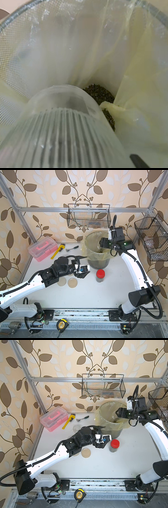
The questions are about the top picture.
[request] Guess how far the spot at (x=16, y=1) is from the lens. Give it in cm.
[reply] 44.0 centimeters
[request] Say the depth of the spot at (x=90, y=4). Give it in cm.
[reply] 22.1 centimeters
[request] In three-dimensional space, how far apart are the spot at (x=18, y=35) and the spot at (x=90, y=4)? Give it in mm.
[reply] 119 millimeters
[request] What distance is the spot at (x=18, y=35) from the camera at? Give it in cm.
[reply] 23.7 centimeters
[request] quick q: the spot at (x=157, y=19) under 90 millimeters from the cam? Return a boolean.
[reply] false
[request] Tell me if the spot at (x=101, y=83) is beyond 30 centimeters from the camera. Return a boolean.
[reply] true
